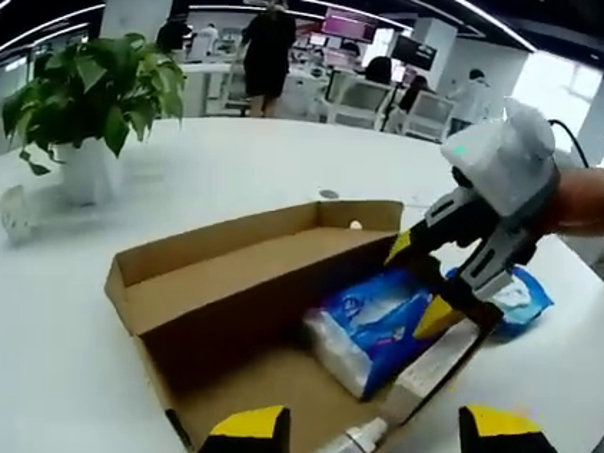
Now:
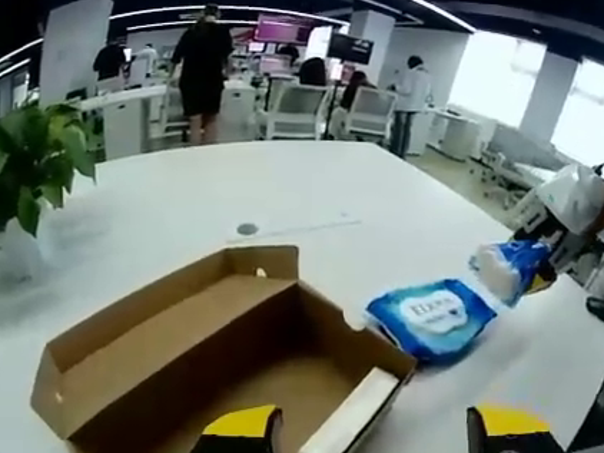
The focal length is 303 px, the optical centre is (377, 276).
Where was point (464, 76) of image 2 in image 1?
[520, 94]
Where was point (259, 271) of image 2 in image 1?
[354, 223]
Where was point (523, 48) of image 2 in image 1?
[580, 72]
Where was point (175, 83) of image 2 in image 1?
[240, 62]
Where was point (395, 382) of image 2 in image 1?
[478, 335]
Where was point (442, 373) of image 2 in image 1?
[502, 346]
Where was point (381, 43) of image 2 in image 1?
[443, 52]
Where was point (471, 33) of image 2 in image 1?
[531, 52]
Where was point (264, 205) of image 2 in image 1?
[341, 178]
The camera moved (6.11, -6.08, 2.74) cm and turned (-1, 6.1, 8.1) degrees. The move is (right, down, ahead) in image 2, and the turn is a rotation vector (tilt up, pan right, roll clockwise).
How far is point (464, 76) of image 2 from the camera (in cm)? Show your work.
Match in image 1: (520, 94)
Lens distortion: too large to triangulate
Depth ≈ 469.1 cm
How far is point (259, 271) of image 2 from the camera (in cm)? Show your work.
Match in image 1: (354, 223)
Lens distortion: too large to triangulate
Depth ≈ 35.8 cm
